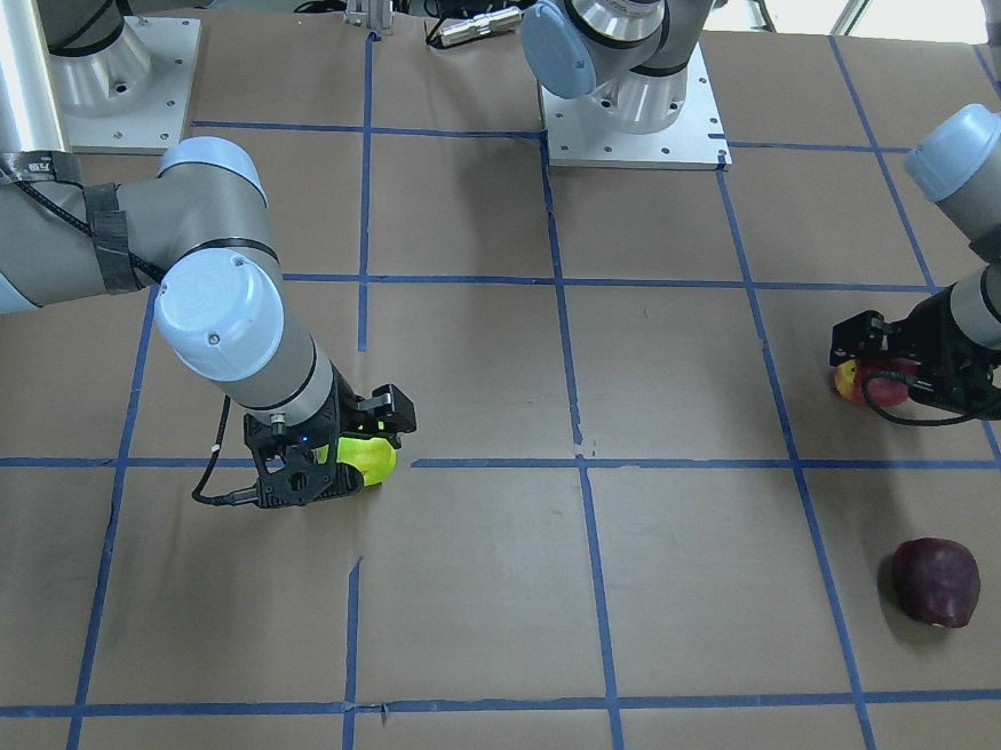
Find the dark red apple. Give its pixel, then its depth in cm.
(938, 580), 75.1 cm
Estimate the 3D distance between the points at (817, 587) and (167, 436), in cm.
69.4
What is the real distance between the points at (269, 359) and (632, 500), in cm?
47.7
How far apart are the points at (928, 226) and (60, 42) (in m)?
1.133
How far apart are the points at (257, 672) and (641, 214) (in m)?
0.713
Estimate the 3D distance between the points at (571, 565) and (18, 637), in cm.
53.5
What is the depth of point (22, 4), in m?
0.548
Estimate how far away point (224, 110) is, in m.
1.098
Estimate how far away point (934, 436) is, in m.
0.901
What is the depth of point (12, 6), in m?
0.541
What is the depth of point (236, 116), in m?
1.094
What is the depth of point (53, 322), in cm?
91.8
